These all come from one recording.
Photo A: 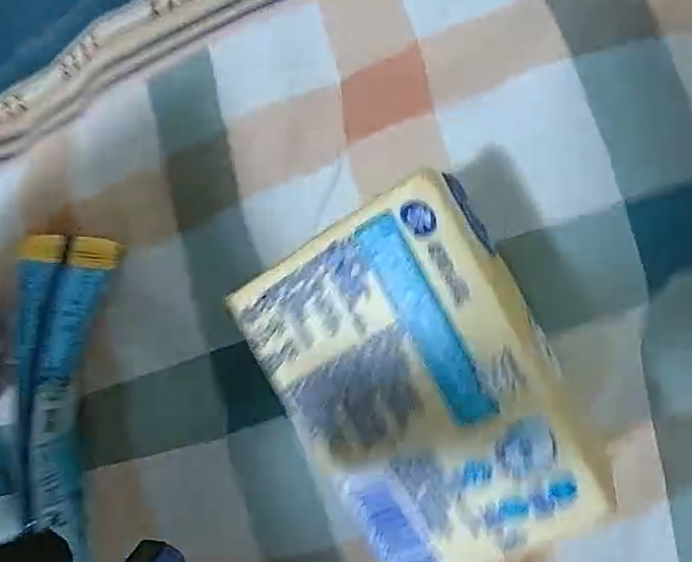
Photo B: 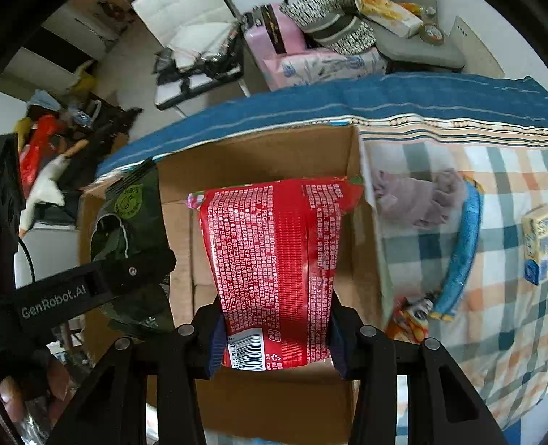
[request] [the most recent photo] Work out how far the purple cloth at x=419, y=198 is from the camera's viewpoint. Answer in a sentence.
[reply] Its depth is about 18.3 cm.
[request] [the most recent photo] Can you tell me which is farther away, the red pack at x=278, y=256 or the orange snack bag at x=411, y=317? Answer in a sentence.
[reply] I think the orange snack bag.
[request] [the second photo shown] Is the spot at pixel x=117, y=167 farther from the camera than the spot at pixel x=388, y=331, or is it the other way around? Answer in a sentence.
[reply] The farther one is the spot at pixel x=117, y=167.
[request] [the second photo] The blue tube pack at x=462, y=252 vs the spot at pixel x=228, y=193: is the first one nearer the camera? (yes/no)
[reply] no
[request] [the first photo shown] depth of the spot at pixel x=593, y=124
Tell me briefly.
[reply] 16.0 cm or so.
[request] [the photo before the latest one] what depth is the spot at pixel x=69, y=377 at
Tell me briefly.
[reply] Estimated at 21.9 cm.
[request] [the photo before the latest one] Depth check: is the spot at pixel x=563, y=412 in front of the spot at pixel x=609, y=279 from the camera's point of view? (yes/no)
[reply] yes
